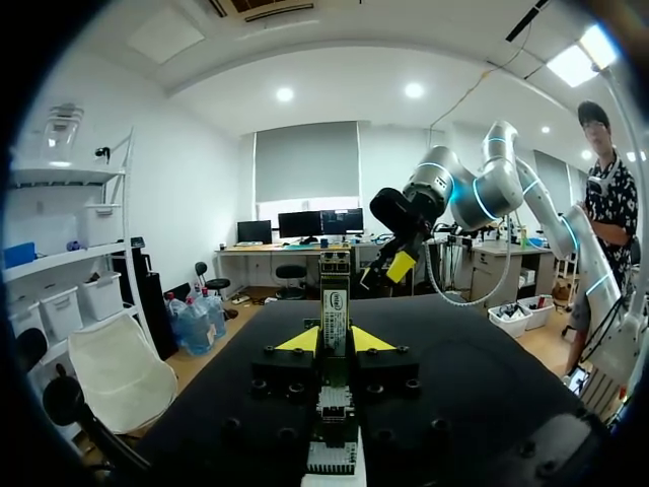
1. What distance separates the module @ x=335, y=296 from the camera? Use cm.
12
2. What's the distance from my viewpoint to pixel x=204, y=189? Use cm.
234
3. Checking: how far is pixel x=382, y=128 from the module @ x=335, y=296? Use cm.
339
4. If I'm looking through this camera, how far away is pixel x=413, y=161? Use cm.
287
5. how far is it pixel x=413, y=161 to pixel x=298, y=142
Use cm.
177
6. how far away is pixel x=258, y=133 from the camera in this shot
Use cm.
304
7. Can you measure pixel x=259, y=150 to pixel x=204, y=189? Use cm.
120
